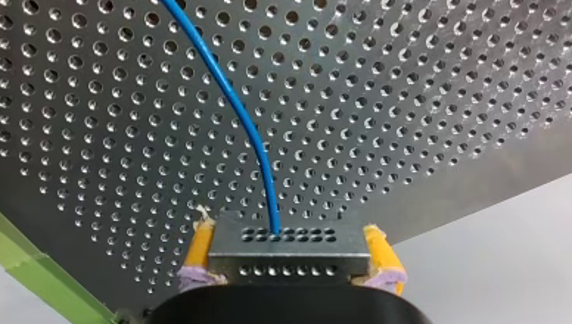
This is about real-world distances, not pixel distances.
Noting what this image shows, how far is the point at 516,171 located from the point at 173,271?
1.056ft

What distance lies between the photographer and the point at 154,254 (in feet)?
1.30

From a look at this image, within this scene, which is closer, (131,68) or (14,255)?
(131,68)

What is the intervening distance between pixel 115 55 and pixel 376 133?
19.7cm

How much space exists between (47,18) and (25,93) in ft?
0.19

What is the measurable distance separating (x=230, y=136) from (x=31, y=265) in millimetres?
217

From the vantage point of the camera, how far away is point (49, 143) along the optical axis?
0.33 m

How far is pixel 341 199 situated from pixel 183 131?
0.15m

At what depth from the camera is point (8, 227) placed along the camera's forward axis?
1.188ft

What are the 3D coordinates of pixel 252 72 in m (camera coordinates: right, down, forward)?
(-0.023, -0.063, 0.315)

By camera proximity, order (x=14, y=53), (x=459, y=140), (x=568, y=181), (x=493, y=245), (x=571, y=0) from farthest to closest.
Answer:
1. (x=493, y=245)
2. (x=568, y=181)
3. (x=459, y=140)
4. (x=571, y=0)
5. (x=14, y=53)

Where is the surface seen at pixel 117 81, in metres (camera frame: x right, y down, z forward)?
(-0.115, -0.055, 0.304)

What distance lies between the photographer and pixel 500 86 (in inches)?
13.50

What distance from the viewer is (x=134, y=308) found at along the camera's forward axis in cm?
43.3

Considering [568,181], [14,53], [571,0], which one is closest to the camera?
[14,53]

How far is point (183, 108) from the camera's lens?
1.060 feet

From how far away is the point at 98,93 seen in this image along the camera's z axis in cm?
30.7

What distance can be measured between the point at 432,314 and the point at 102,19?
43.7 centimetres

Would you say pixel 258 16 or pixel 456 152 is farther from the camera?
pixel 456 152

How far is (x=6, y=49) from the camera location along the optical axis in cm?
28.4

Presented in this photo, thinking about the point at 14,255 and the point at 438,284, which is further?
the point at 438,284

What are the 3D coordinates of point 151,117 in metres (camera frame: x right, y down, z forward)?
(-0.098, -0.033, 0.322)

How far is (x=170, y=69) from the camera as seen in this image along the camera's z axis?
303 mm
